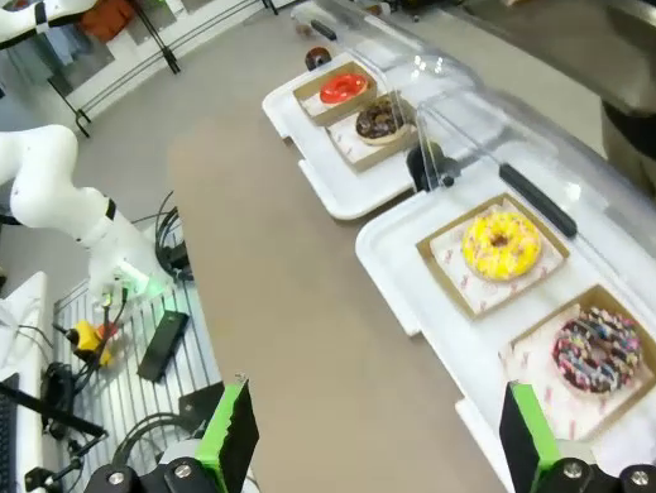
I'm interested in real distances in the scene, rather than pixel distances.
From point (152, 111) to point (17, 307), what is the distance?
2.782 meters

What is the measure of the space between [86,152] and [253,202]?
3.491 m

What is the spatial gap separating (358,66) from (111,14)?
3.537m

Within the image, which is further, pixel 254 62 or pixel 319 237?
pixel 254 62

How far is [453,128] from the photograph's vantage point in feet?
1.443

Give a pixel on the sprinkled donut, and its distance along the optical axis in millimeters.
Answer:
[597,349], 390 millimeters

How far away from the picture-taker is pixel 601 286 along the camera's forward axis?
16.96 inches

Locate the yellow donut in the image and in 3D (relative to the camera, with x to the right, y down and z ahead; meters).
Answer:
[501,244], at (0.210, -0.004, 0.532)

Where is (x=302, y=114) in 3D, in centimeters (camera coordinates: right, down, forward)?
(-5.1, -25.7, 86.9)

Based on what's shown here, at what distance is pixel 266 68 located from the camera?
3123 mm

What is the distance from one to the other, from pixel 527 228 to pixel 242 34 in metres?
3.905

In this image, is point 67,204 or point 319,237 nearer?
point 319,237

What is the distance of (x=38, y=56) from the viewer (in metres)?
3.219

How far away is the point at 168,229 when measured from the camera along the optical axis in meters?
1.041

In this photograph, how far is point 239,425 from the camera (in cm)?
12.1

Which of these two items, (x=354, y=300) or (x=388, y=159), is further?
(x=388, y=159)

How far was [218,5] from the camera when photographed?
12.695 ft

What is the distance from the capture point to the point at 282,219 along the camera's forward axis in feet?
2.392

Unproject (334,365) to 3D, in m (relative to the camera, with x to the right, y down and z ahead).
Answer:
(0.007, 0.144, 0.541)
